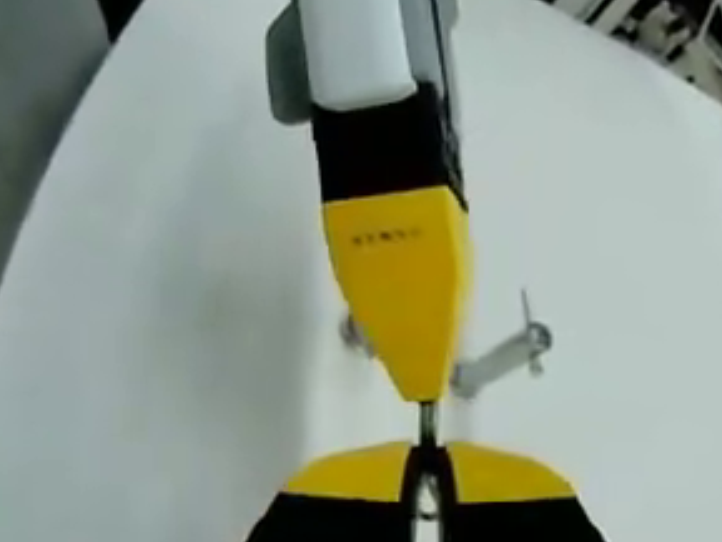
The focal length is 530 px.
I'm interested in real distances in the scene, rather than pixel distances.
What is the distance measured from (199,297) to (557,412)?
19.0cm

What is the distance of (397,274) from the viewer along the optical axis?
0.10m

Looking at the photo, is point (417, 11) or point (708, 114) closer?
point (417, 11)

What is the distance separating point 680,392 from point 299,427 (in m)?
0.25

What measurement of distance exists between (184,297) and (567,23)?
50.2cm

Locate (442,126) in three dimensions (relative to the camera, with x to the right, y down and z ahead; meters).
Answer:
(0.015, -0.027, 0.098)

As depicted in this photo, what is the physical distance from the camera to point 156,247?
0.756 feet

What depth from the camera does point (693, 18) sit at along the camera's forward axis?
1930mm

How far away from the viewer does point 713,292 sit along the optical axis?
373 mm

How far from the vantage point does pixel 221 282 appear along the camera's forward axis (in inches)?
9.24

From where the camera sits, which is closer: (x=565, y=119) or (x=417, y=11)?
(x=417, y=11)

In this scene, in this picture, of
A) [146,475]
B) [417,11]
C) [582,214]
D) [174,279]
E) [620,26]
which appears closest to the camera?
[417,11]

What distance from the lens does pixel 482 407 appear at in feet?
0.82

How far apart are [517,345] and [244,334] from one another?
11.5cm

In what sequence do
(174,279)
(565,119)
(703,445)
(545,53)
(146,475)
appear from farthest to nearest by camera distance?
(545,53), (565,119), (703,445), (174,279), (146,475)

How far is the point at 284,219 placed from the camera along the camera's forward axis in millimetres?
262

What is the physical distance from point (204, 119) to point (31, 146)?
0.10m

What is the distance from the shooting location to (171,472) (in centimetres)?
18.9

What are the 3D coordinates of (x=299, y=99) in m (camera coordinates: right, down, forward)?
(-0.015, -0.039, 0.117)

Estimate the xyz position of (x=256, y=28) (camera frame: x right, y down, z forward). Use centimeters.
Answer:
(-7.2, -15.7, 32.1)

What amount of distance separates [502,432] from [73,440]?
19.4 cm

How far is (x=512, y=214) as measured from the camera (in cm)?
32.4

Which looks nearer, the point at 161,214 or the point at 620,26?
the point at 161,214
